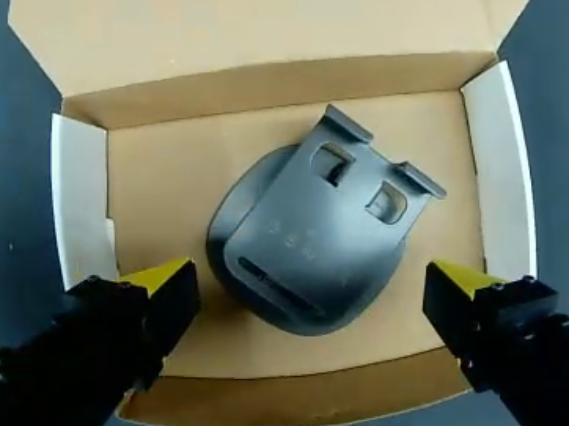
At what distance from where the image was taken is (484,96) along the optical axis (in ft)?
0.396

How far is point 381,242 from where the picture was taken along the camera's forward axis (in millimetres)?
128

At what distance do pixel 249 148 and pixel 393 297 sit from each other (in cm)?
9.8

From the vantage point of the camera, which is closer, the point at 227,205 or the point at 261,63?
the point at 261,63

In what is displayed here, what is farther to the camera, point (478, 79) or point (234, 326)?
point (234, 326)

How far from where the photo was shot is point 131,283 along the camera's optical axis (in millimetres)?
89

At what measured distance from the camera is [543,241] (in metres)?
0.147

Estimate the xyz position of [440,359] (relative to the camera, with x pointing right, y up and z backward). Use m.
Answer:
(0.076, -0.079, -0.145)

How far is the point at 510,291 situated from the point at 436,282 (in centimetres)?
2.8

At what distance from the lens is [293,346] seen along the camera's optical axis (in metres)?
0.154

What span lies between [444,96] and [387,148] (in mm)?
41

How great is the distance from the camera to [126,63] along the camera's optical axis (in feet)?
0.340

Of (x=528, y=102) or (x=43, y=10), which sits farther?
(x=528, y=102)

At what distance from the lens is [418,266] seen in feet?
0.490

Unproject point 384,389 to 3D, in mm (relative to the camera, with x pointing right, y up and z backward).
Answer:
(43, -85, -136)

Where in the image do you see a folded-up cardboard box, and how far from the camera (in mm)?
(499, 170), 123 mm

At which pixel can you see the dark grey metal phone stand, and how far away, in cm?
(312, 233), 12.9 cm

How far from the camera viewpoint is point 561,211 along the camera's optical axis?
0.145 meters

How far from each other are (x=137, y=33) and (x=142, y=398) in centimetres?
16.9
